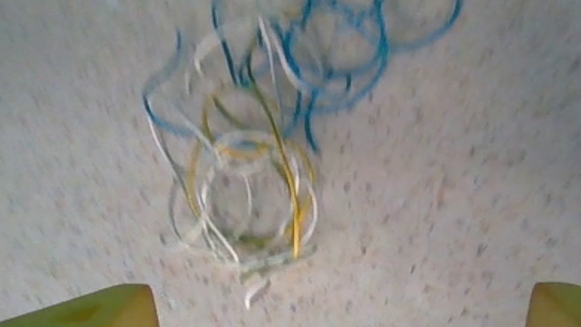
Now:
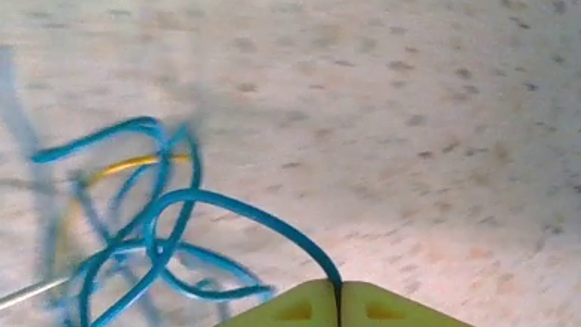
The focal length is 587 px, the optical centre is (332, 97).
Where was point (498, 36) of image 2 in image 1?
out of view
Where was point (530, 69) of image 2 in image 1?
out of view
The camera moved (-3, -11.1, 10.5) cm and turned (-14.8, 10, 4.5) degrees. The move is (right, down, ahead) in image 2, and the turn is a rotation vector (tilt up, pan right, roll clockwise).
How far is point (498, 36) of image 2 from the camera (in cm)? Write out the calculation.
Match in image 1: out of view, so can't triangulate
Depth by eye ≈ 12.9 cm
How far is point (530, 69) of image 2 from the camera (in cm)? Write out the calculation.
Match in image 1: out of view, so can't triangulate
Depth by eye ≈ 12.8 cm
